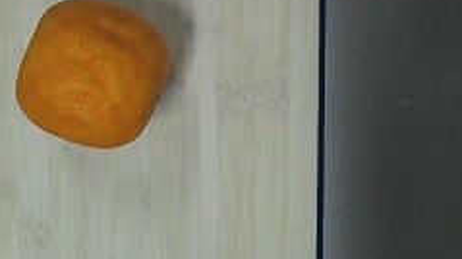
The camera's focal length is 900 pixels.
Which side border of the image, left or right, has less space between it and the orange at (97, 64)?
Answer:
left
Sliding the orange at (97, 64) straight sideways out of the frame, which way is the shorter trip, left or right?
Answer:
left
